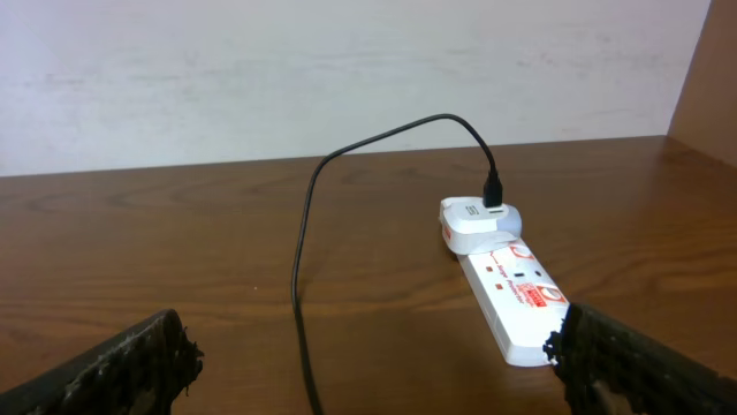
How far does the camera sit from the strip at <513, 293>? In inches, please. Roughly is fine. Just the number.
12

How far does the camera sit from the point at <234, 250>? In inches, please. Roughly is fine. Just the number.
16

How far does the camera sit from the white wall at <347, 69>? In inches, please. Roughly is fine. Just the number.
22

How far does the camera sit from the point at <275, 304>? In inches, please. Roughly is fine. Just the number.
13

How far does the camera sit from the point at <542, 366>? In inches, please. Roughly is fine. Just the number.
11

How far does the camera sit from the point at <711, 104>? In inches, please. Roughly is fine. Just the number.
22

